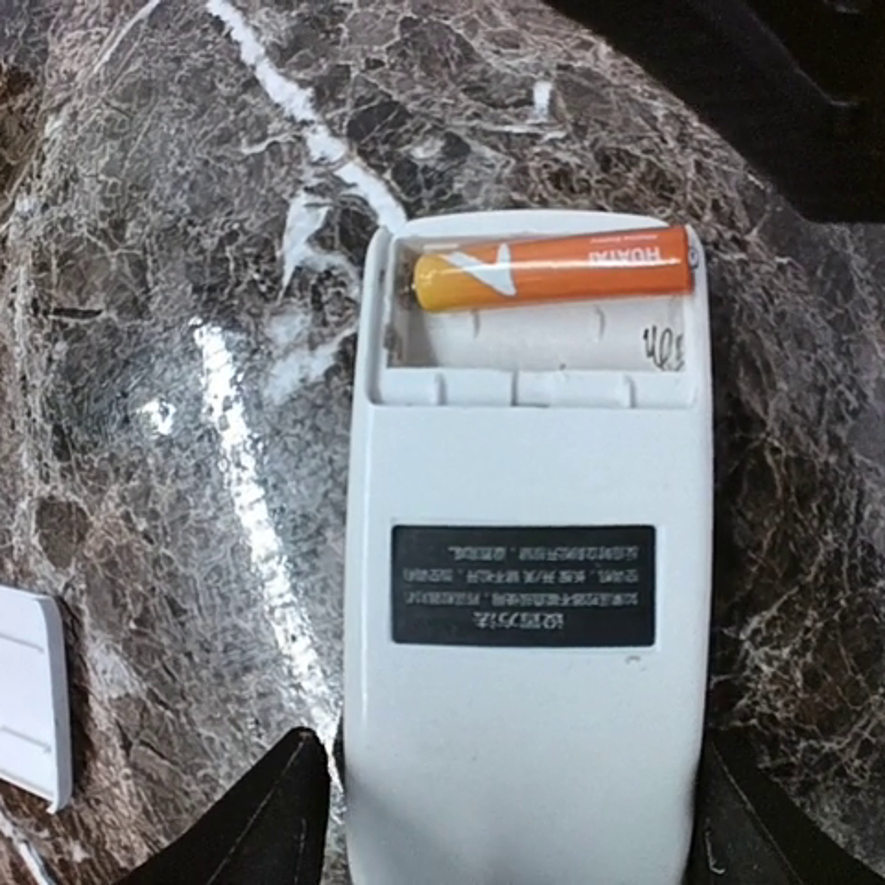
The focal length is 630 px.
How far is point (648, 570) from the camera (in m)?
0.08
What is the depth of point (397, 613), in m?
0.09
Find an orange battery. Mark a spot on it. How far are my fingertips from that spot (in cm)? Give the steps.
Where the fingertips would meet: pixel (507, 764), depth: about 9.4 cm
Orange battery: pixel (625, 262), depth: about 8.9 cm
Ahead = object depth - fingertip depth = 8.9 - 9.4 = -0.5 cm
Right of the fingertips: about 1.7 cm
Down from the fingertips: about -7.8 cm
Total distance = sqrt(ahead^2 + right^2 + down^2) = sqrt((-0.5)^2 + 1.7^2 + (-7.8)^2) = 8.0 cm
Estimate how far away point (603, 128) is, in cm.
11.4
